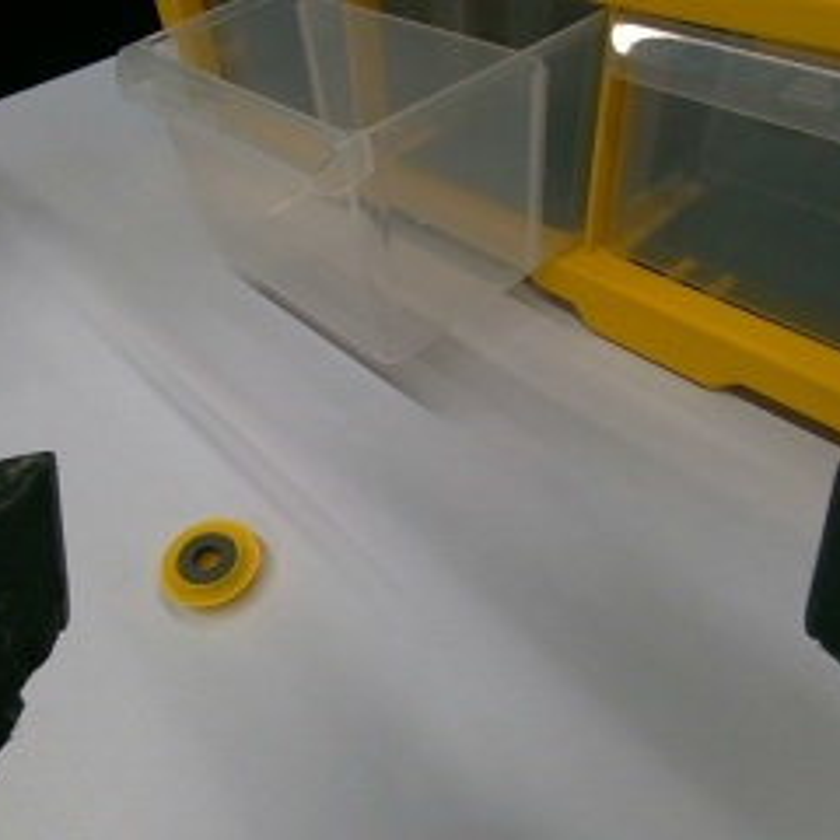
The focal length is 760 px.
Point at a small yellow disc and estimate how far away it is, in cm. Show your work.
Pixel: (215, 554)
Edges: (162, 563), (260, 563)
Size in pixels = 260 − 162 = 98 px
True size ≈ 3.0 cm
Distance from the camera = focal length × true size / size in pixels = 760 × 3.0 / 98 = 23.3 cm
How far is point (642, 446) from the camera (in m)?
0.239
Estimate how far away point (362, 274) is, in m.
0.222
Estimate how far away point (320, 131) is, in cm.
18.8
